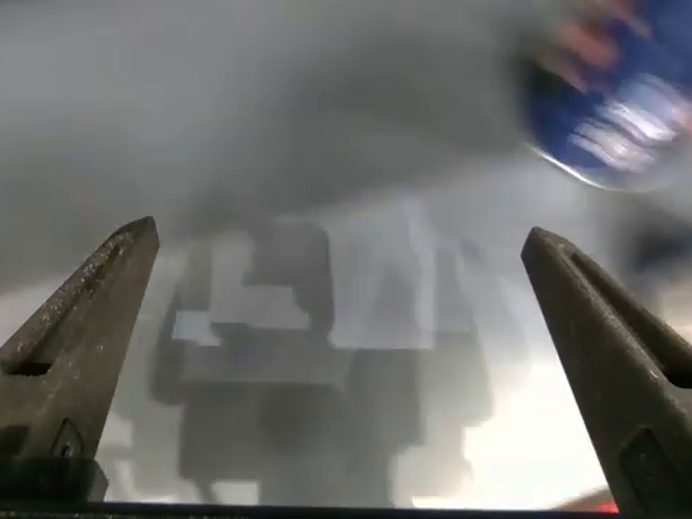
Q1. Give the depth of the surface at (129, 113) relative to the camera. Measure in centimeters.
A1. around 19.4 cm

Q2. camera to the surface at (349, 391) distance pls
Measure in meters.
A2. around 0.161 m

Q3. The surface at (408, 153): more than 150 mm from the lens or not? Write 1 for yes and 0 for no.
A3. 1

